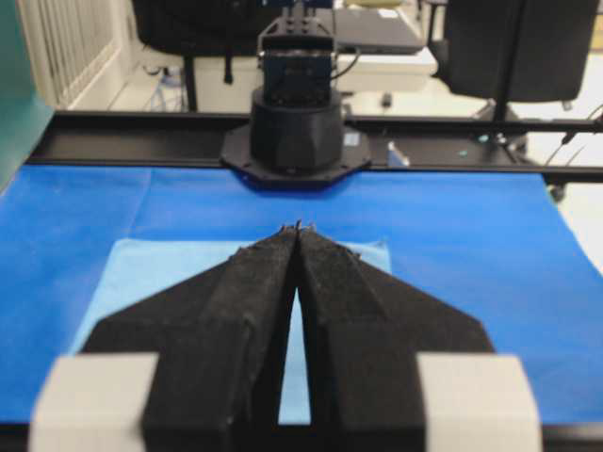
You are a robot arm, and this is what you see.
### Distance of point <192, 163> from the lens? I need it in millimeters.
849 millimetres.

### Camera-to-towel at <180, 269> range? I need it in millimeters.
635 millimetres.

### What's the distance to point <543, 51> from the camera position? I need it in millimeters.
1775 millimetres.

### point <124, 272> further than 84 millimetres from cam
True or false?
True.

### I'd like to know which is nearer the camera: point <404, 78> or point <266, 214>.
Point <266, 214>.

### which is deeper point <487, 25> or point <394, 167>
Point <487, 25>.

